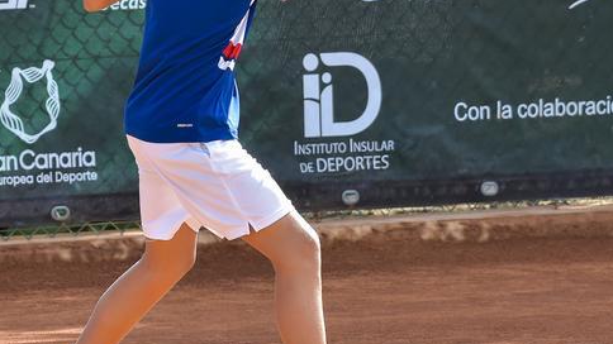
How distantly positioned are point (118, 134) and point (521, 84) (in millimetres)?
1843

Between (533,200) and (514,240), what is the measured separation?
245 millimetres

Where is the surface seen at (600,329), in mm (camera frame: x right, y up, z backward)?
(1071, -573, -11762)

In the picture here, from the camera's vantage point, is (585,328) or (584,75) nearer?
(585,328)

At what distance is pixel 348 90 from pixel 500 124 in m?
0.76

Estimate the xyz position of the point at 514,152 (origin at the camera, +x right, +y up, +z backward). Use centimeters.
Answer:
(92, 9, -1435)

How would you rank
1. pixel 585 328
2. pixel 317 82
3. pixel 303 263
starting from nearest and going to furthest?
pixel 303 263, pixel 585 328, pixel 317 82

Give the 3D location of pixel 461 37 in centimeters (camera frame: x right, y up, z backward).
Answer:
(68, 59, -1413)

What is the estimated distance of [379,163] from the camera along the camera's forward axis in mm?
14154

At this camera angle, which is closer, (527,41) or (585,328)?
(585,328)

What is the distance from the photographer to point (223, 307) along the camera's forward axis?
1311 cm

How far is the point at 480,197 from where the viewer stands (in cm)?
1436

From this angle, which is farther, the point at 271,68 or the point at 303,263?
the point at 271,68

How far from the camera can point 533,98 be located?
14.3 metres

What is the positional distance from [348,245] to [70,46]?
168cm

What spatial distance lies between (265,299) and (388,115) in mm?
1210

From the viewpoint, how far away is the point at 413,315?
12.5 meters

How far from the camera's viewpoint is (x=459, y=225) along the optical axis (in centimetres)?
1455

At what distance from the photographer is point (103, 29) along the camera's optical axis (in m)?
13.6

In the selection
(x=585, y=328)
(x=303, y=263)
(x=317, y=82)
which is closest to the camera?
(x=303, y=263)

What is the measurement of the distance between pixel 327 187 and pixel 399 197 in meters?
0.36

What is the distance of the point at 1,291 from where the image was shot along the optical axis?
13788mm

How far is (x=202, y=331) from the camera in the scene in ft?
40.0
